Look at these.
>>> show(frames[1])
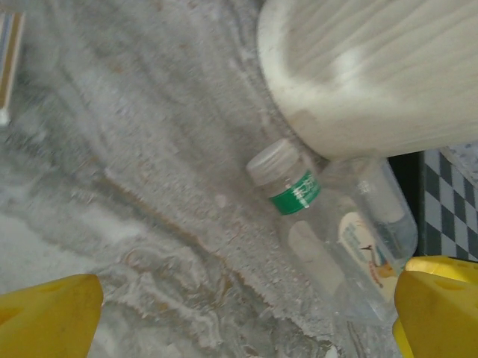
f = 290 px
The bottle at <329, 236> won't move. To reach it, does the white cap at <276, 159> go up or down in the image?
down
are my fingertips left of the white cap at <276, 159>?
yes
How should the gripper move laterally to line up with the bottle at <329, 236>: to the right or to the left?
right
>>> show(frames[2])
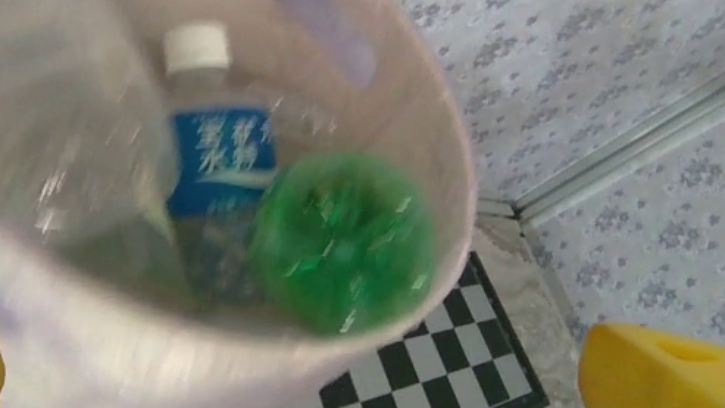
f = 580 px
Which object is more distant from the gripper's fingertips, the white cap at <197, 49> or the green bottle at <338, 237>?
white cap
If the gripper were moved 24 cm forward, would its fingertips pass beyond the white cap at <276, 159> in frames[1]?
yes
